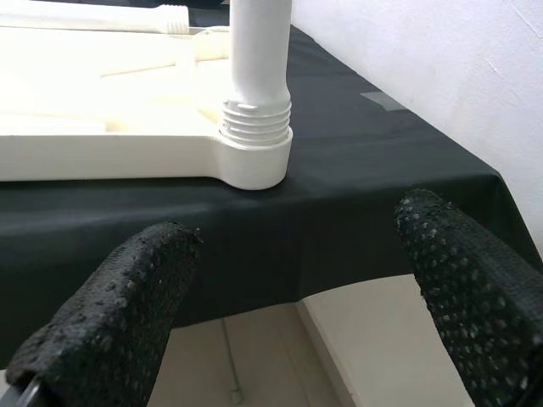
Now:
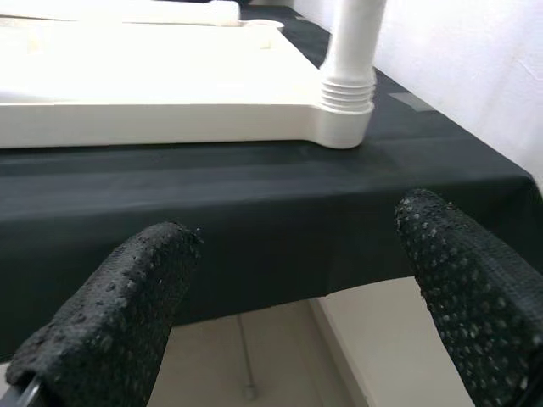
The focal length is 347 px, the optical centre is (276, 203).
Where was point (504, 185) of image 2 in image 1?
[472, 185]
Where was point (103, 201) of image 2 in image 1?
[54, 219]
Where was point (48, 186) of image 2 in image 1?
out of view
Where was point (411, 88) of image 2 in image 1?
[382, 87]
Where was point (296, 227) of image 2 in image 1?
[260, 238]
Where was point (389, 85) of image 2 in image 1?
[361, 84]
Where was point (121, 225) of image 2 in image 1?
[73, 245]
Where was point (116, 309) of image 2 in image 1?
on the gripper
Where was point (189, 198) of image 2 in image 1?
[146, 212]
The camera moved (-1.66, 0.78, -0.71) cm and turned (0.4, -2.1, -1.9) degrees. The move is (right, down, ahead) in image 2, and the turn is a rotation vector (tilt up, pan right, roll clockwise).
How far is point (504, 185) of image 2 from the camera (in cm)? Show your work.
Match in image 1: (472, 185)
Lens distortion: small
Without the rotation = (472, 185) rotated by (-0.4, 2.1, 1.9) degrees = (490, 194)
Parallax in x = 490 - 504 = -14 px
Pixels from centre = 490 - 276 = 214 px
Depth = (focal length * move right - pixels from centre * move ahead) / parallax = (347 * (-1.66) - 214 * (-0.71)) / (-14) = (-576.02 - (-151.94)) / (-14) = -424.08 / (-14) = 30.3 cm
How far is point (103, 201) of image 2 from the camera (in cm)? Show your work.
Match in image 1: (54, 219)
Lens distortion: small
Without the rotation = (54, 219) rotated by (-0.4, 2.1, 1.9) degrees = (71, 214)
Parallax in x = 71 - 103 = -32 px
Pixels from centre = 71 - 276 = -205 px
Depth = (focal length * move right - pixels from centre * move ahead) / parallax = (347 * (-1.66) - (-205) * (-0.71)) / (-32) = (-576.02 - 145.55) / (-32) = -721.57 / (-32) = 22.5 cm
